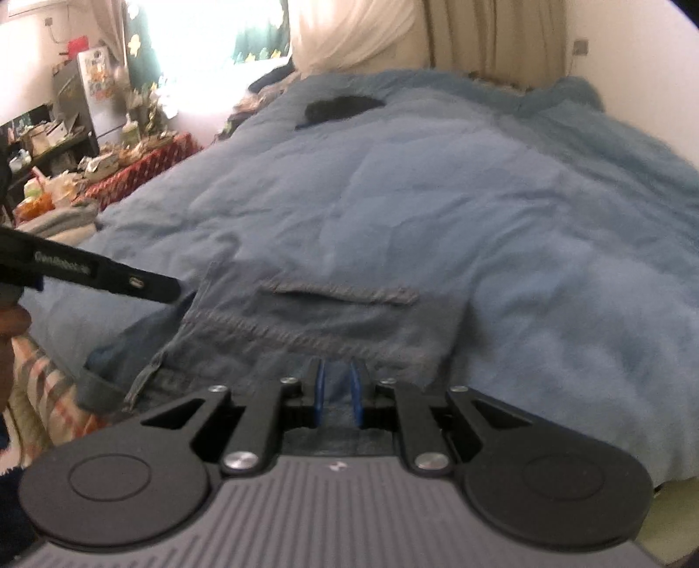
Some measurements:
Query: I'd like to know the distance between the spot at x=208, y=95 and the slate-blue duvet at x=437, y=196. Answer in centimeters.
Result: About 243.1 centimeters.
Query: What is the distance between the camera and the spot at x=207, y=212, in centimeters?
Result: Estimated at 50.9 centimeters.
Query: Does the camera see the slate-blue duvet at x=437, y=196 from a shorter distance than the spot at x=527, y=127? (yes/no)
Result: yes
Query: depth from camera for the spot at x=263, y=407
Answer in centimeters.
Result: 8.3 centimeters from the camera.
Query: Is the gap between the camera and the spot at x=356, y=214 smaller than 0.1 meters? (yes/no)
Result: no
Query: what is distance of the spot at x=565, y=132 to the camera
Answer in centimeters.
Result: Looks like 84.0 centimeters.
